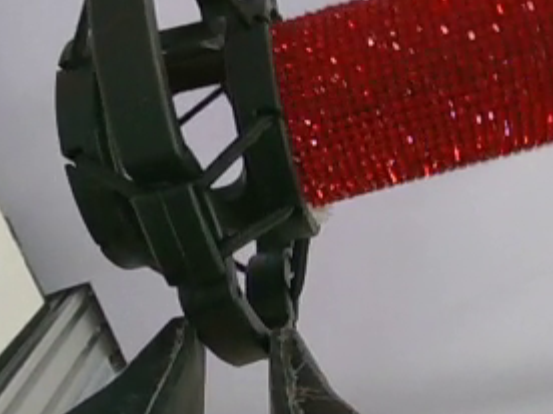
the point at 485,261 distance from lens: 66 centimeters
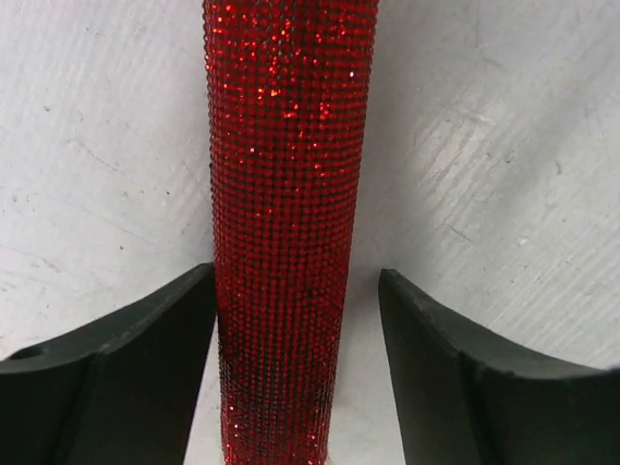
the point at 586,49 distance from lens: 12 centimeters
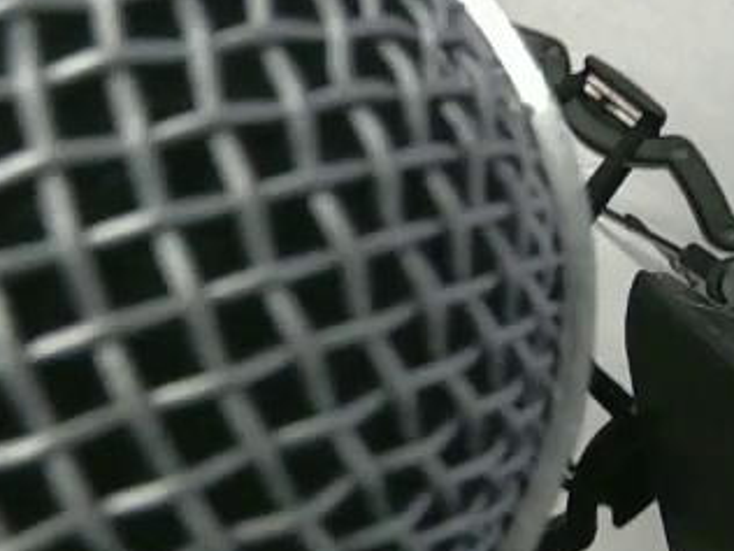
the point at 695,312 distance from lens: 12 centimeters
